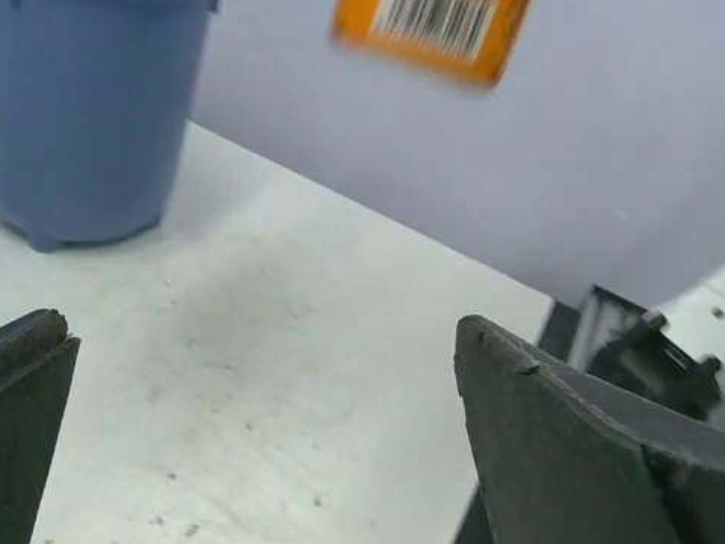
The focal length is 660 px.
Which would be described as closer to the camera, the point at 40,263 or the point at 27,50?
the point at 27,50

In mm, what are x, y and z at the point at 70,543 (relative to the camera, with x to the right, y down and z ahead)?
(-188, 175, 404)

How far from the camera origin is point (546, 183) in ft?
2.670

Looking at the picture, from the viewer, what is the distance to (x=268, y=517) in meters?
0.467

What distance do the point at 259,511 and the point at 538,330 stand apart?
409 millimetres

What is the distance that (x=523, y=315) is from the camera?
2.532 ft

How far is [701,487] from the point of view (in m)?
0.065

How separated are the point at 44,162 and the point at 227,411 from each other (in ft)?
0.885

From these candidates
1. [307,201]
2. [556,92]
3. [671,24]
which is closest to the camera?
[671,24]

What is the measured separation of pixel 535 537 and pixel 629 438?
3.2 centimetres

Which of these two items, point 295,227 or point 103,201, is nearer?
point 103,201

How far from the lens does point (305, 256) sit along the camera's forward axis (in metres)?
0.739

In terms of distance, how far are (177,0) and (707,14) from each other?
0.517m

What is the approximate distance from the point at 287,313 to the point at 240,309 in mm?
47

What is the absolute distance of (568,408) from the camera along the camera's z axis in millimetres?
94

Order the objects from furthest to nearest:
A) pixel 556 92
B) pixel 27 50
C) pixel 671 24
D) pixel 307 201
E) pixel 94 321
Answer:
pixel 307 201 → pixel 556 92 → pixel 671 24 → pixel 94 321 → pixel 27 50

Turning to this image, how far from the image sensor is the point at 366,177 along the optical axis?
905 mm

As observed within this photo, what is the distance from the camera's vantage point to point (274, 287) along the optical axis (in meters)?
0.675

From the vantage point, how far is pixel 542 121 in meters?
0.783

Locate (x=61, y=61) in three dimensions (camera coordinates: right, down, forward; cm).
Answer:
(-23.7, -16.6, 48.3)

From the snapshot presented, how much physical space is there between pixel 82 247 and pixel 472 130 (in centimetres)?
48.1

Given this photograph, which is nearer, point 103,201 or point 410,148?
point 103,201

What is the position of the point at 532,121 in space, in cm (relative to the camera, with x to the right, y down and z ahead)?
(19.5, -17.6, 78.7)
